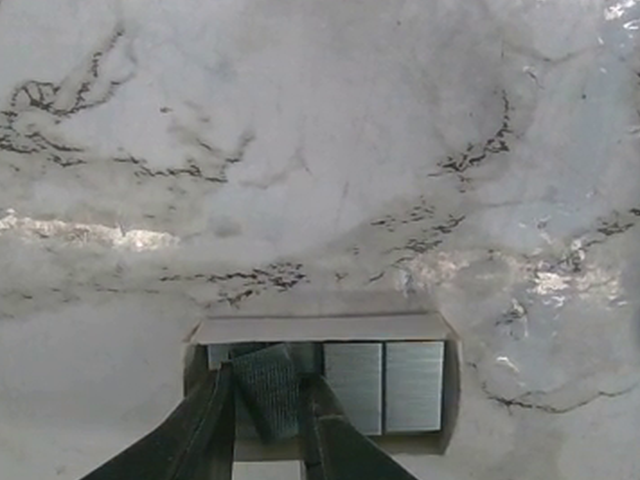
From this vantage point, how far off is pixel <635, 225>? -> About 6.0 in from the camera.
Judge whether pixel <56, 67> lies more than 3 in away from the camera. -> Yes.
Is pixel <123, 419> less than 9 in from the camera? -> Yes.
Measure how far pixel <56, 67> and pixel <635, 225> are from each other. -> Roughly 4.9 in in a straight line.
distance from camera to pixel <315, 58>? -> About 5.6 in.
What's the length of the vector from pixel <123, 419> to pixel <430, 373>? -> ~2.9 in
